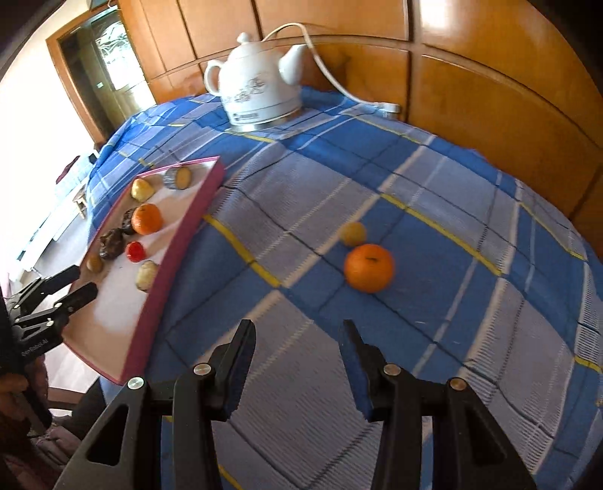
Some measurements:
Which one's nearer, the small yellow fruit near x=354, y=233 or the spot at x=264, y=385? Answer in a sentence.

Pretty sure it's the spot at x=264, y=385.

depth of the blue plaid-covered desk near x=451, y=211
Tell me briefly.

22.3 cm from the camera.

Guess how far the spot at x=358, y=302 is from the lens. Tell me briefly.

Maybe 19.0 cm.

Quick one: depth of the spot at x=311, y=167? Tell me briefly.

28.3 cm, roughly.

